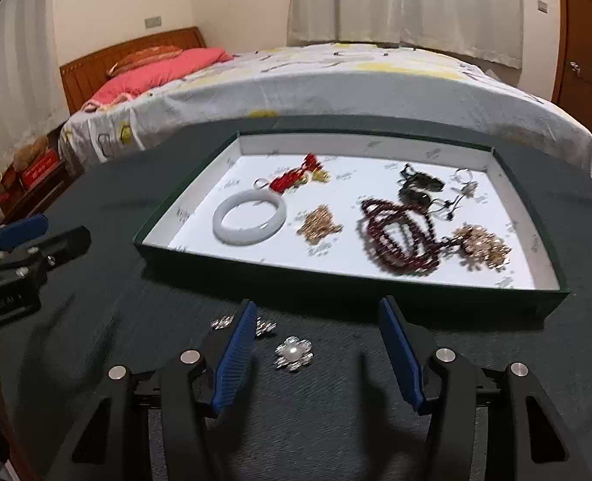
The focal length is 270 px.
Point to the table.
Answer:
[588, 366]

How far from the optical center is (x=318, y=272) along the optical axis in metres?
0.142

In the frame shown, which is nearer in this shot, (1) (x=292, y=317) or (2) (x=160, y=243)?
(1) (x=292, y=317)

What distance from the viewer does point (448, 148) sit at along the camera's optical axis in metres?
0.258

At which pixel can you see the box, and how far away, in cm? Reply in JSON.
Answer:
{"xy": [358, 284], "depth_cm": 14.0}

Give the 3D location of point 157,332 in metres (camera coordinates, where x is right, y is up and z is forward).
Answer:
(-0.102, -0.066, 0.167)

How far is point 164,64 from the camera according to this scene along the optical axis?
104.5 cm

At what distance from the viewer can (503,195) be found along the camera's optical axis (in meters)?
0.213

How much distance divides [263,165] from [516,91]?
25.53 inches

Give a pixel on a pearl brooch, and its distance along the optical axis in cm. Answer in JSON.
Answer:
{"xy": [293, 351], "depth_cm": 14.2}

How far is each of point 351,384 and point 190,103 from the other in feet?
2.400

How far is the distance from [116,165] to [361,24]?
1711mm

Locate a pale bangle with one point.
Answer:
(250, 218)

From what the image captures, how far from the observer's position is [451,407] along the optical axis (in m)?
0.050

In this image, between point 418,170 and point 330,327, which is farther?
point 418,170

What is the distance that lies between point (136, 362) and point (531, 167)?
1.748 feet

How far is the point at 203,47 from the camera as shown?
171.7 cm

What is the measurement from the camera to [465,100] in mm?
390

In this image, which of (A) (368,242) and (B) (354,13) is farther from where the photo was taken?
(B) (354,13)

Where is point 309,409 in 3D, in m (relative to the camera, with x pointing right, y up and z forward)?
(0.005, -0.091, 0.122)

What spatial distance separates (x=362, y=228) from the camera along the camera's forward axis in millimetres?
214
